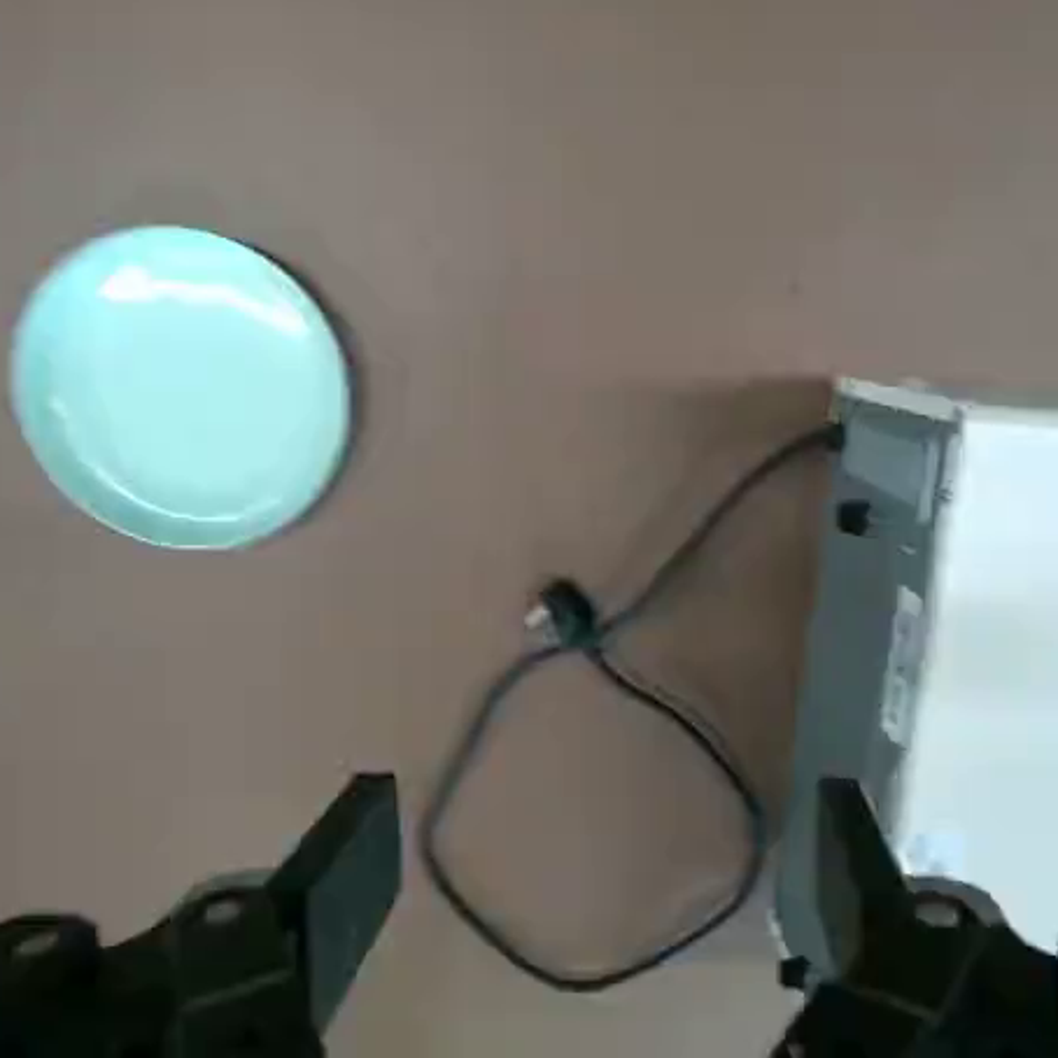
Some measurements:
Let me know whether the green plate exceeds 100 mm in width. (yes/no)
Yes.

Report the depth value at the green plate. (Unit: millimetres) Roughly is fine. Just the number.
529

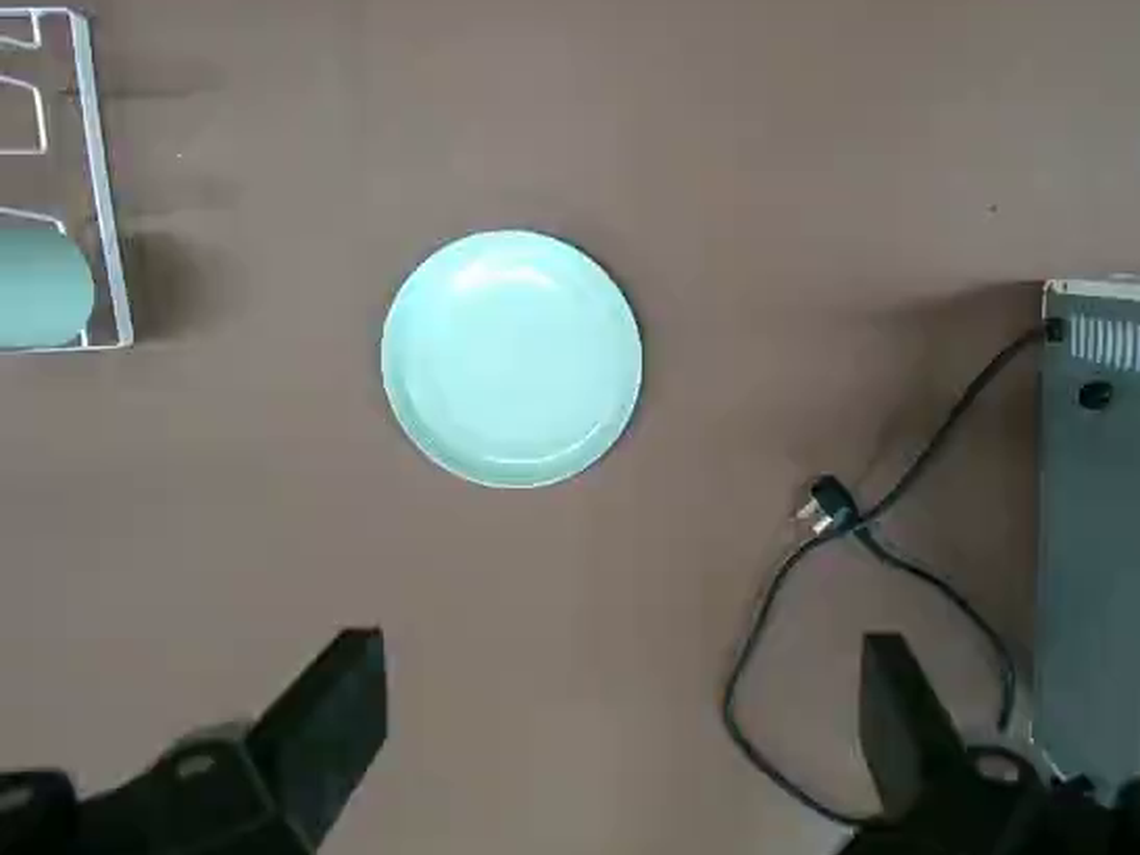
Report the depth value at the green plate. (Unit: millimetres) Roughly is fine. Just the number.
588

